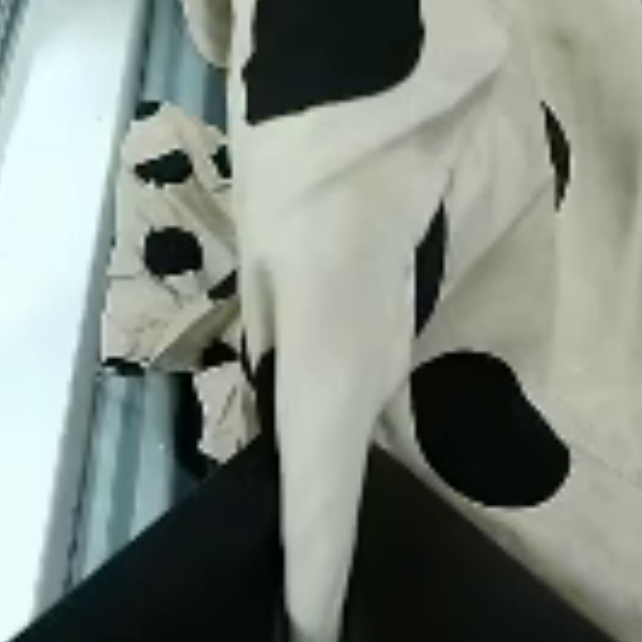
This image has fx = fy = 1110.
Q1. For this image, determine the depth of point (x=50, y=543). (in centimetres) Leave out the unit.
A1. 39.6

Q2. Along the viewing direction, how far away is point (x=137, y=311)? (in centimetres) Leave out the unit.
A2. 41.4

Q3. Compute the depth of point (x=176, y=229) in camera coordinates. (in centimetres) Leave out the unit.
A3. 42.9

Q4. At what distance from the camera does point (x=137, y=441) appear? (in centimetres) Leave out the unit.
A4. 41.8

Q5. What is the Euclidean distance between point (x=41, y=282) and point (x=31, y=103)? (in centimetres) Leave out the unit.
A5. 14.0

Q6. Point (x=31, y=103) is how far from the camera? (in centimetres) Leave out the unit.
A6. 58.4

